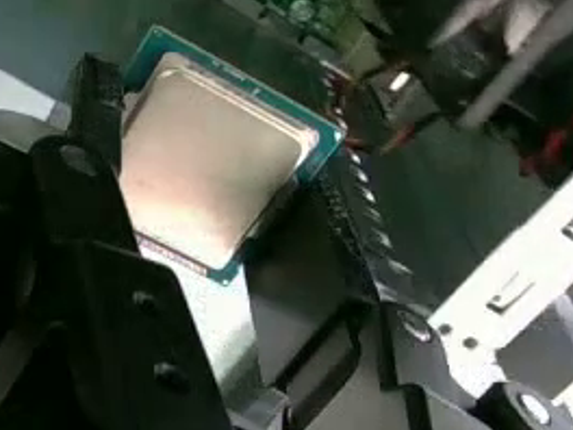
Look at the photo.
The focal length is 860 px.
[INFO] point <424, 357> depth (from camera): 11.9 centimetres.
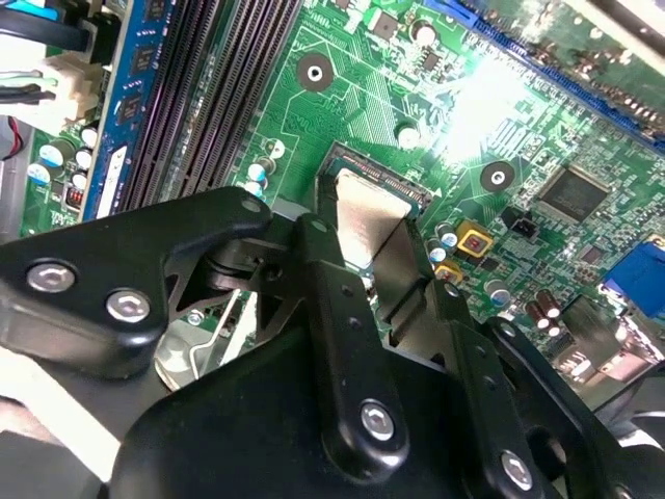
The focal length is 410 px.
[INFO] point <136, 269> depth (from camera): 7.2 centimetres.
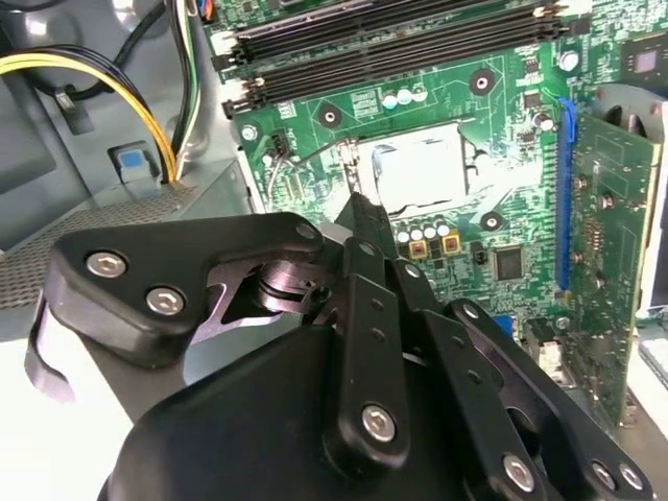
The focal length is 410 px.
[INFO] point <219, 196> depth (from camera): 20.6 centimetres.
